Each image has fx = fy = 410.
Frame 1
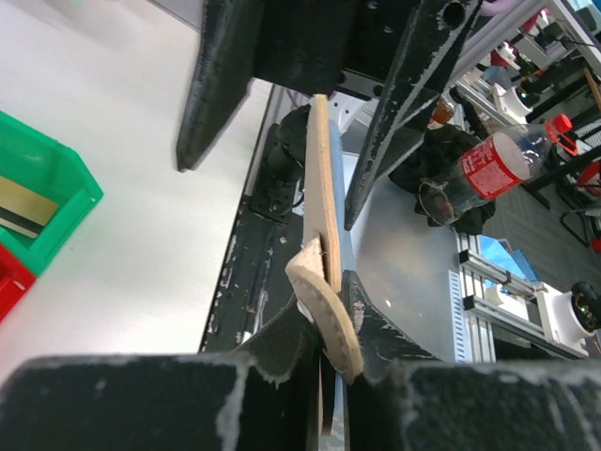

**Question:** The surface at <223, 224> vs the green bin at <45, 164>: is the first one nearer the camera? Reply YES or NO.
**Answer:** NO

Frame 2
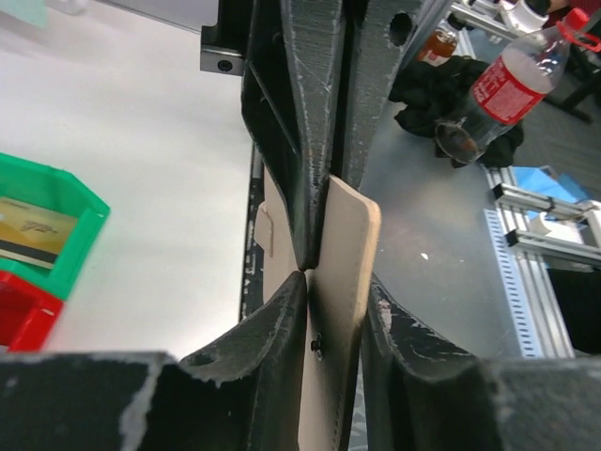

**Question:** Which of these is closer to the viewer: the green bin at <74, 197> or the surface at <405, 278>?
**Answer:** the green bin at <74, 197>

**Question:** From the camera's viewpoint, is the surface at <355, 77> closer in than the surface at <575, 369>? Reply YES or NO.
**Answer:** NO

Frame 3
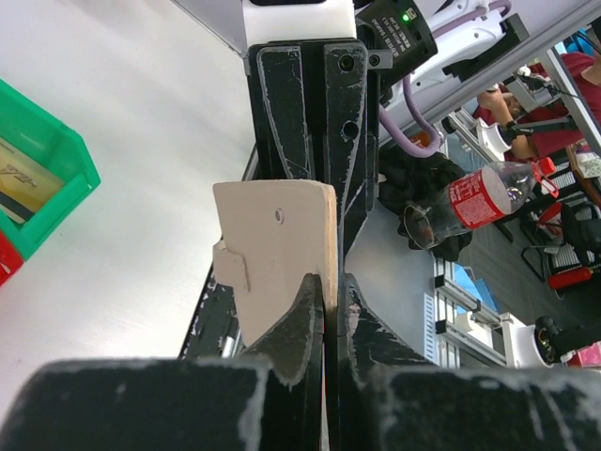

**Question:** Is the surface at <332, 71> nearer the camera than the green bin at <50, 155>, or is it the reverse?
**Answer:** the surface at <332, 71>

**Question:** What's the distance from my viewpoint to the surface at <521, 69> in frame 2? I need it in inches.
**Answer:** about 24.9 inches

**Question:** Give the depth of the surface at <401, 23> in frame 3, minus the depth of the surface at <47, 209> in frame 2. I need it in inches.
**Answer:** -8.6 inches

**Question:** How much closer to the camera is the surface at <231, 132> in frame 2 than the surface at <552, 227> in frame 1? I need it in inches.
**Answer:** 102.6 inches

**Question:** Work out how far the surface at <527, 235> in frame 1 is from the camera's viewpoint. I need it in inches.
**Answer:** about 115.0 inches

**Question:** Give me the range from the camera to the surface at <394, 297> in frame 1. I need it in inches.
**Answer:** about 28.4 inches

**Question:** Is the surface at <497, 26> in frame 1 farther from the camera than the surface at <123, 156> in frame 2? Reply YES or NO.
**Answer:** YES

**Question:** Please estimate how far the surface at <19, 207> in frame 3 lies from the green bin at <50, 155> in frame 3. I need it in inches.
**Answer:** about 2.5 inches

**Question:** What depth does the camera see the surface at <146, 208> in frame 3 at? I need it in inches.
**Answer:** about 21.4 inches

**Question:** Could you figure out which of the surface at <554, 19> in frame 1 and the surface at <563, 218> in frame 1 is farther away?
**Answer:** the surface at <563, 218> in frame 1

